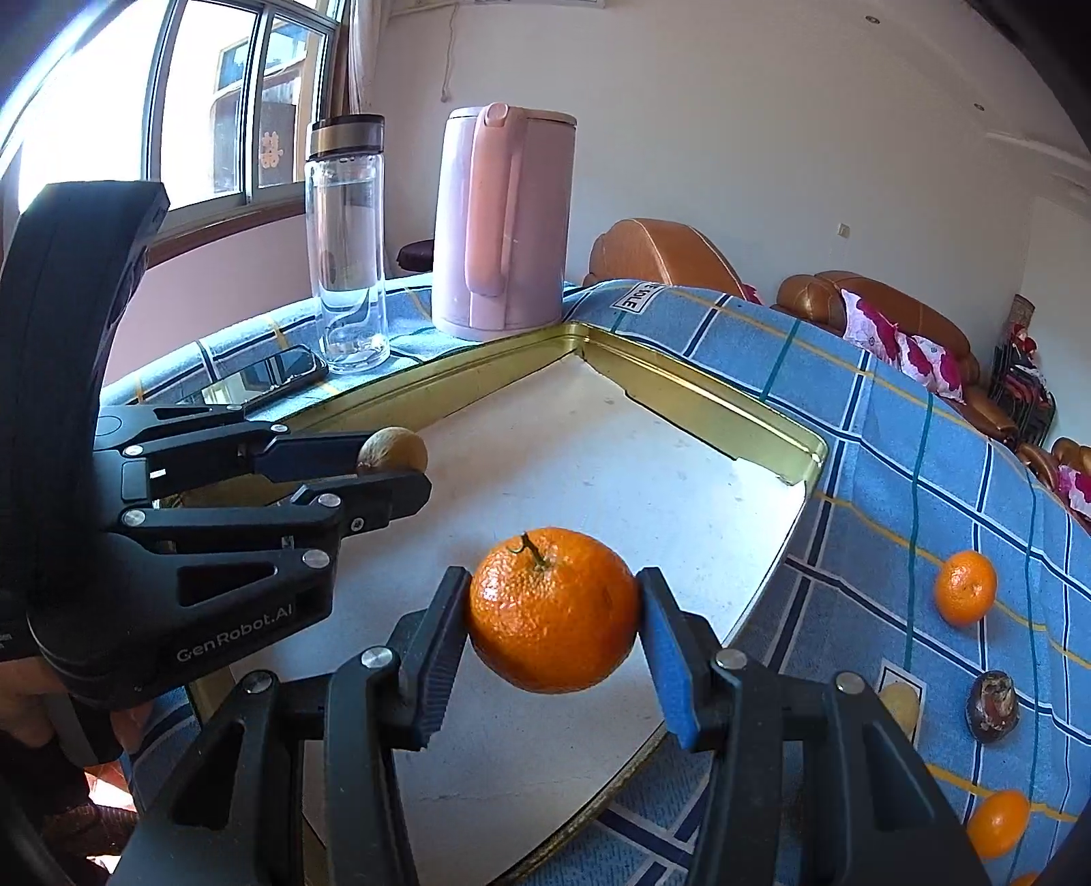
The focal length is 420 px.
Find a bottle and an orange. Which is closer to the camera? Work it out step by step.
Bottle: pixel (346, 146), depth ≈ 20.9 cm
Orange: pixel (554, 604), depth ≈ 9.3 cm
Comparison: 9.3 < 20.9
Closer to the camera: orange
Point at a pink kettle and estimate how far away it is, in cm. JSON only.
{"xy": [505, 174], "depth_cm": 24.4}
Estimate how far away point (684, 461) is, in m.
0.24
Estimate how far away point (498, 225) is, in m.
0.27
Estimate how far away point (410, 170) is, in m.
1.83
